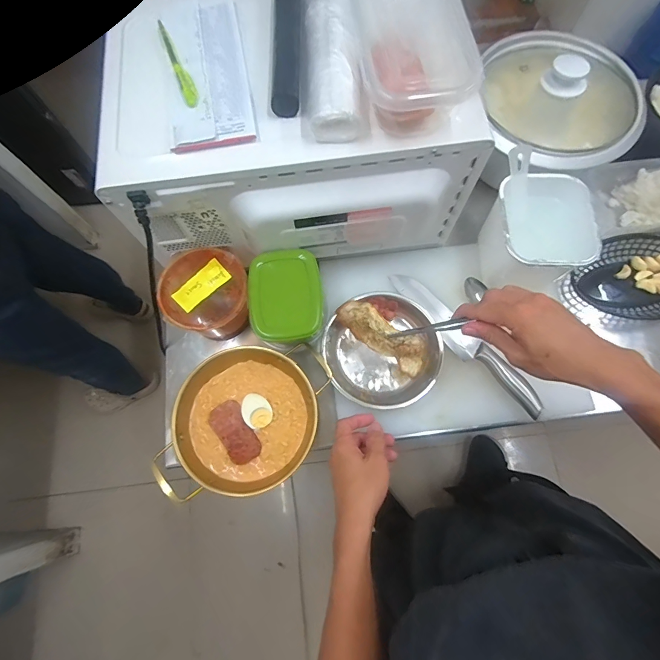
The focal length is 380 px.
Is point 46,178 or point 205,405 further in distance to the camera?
point 46,178

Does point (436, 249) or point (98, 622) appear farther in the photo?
point (98, 622)

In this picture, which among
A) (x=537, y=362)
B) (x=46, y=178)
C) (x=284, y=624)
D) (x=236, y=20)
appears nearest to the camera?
(x=537, y=362)

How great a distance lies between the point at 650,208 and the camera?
23.86 inches

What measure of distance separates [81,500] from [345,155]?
1.290 m

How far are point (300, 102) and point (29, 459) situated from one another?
162.3cm

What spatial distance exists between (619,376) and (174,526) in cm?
125.0

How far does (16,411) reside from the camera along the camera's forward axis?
140.2 centimetres

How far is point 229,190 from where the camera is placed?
416 millimetres

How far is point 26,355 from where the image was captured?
82.5 centimetres

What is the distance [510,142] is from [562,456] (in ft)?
3.461

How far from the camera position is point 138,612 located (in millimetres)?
1101

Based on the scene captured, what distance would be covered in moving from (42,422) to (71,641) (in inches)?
30.06

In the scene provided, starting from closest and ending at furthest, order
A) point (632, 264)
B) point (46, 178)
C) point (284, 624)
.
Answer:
point (632, 264) → point (284, 624) → point (46, 178)

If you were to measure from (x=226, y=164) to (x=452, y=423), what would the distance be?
426 millimetres

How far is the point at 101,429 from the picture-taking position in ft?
4.008

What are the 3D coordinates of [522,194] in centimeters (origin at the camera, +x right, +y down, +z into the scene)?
(25.8, -18.2, 51.5)

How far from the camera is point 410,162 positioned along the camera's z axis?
413 millimetres

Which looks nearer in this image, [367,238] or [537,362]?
[537,362]

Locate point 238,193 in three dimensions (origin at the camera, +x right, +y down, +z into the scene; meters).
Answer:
(-0.100, -0.149, 0.419)

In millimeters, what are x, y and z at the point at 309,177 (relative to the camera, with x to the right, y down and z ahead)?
(-22, -164, 414)

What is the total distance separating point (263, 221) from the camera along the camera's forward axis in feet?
1.476

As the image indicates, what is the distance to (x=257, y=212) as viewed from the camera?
17.31 inches
